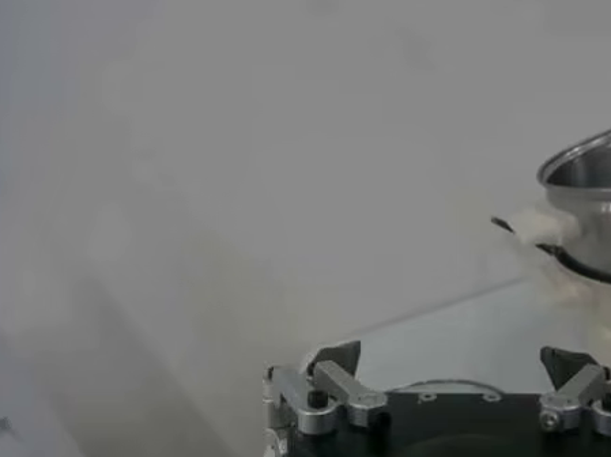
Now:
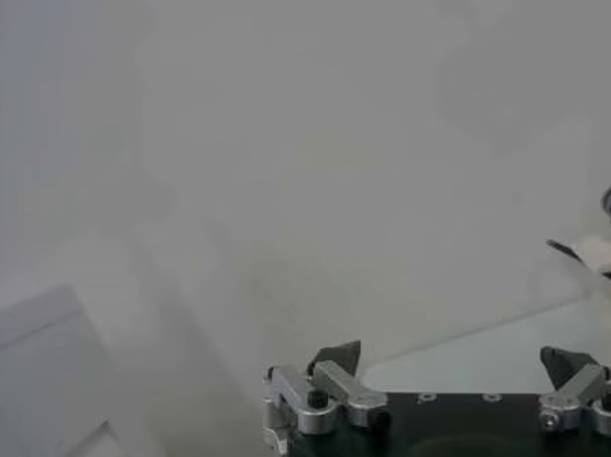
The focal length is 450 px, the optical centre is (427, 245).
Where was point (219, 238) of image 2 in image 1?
[139, 215]
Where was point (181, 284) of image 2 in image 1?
[97, 266]
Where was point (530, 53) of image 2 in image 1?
[473, 20]
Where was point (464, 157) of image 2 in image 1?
[405, 129]
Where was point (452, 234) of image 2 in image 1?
[394, 212]
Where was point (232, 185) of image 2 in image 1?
[151, 157]
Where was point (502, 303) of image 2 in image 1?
[447, 284]
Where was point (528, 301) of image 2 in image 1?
[474, 281]
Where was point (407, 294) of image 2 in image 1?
[348, 275]
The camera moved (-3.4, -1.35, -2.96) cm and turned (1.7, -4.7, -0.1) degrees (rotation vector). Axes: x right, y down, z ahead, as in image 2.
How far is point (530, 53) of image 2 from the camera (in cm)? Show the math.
Same point in image 1: (473, 20)
Lens distortion: small
With the camera's turn undone = (473, 20) rotated by (-1.7, 4.7, 0.1) degrees = (510, 34)
Disparity in x = 510 − 530 = -20 px
Pixels from centre = 510 − 427 = 83 px
Depth = (focal length × move right − pixels from centre × move ahead) ÷ disparity = (450 × (-3.4) − 83 × (-2.96)) ÷ (-20) = (-1530 − (-245.68)) ÷ (-20) = -1284.32 ÷ (-20) = 64.2 cm
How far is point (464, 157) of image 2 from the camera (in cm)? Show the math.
Same point in image 1: (405, 129)
Lens distortion: small
With the camera's turn undone = (405, 129) rotated by (-1.7, 4.7, 0.1) degrees = (442, 143)
Disparity in x = 442 − 464 = -22 px
Pixels from centre = 442 − 427 = 15 px
Depth = (focal length × move right − pixels from centre × move ahead) ÷ disparity = (450 × (-3.4) − 15 × (-2.96)) ÷ (-22) = (-1530 − (-44.4)) ÷ (-22) = -1485.6 ÷ (-22) = 67.5 cm
